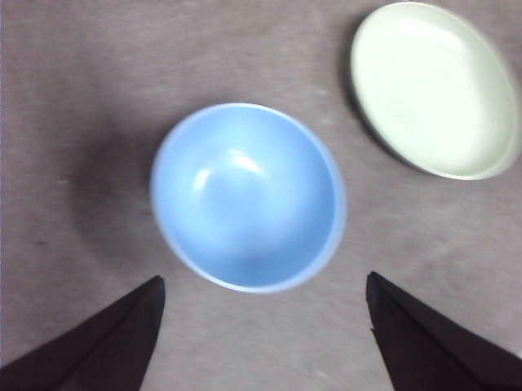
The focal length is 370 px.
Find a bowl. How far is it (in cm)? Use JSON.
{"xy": [247, 195], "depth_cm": 30.4}
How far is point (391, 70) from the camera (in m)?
0.39
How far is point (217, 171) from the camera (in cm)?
30.0
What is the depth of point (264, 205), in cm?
30.5
